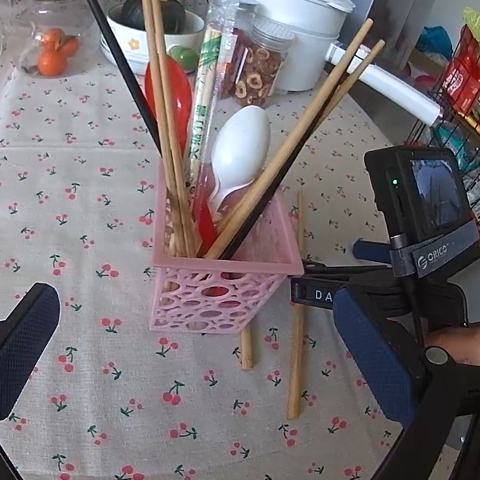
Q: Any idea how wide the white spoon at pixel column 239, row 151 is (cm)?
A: The white spoon at pixel column 239, row 151: about 3.2 cm.
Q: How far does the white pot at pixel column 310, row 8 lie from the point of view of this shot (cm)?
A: Somewhere near 38.9 cm.
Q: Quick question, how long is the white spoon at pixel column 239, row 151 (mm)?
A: Approximately 63 mm.
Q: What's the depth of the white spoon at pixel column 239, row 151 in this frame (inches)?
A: Around 7.6 in.
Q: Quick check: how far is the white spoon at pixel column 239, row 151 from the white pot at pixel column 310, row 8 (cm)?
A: approx 33.1 cm
